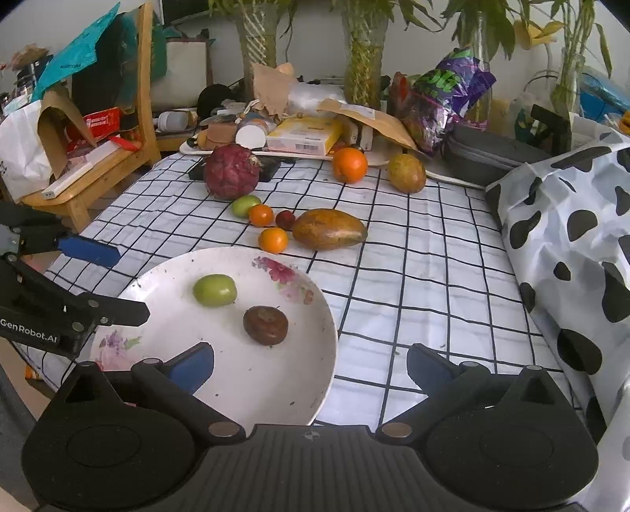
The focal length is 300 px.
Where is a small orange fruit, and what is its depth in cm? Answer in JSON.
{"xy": [272, 240], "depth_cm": 30.2}
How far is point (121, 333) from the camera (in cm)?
22.2
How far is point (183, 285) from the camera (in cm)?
26.4
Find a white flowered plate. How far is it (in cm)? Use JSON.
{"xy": [280, 384], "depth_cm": 20.4}
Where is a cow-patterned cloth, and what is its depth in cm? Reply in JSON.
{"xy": [561, 212], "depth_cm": 25.4}
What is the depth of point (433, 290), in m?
0.27
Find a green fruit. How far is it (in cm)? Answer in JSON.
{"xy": [215, 290], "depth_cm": 24.1}
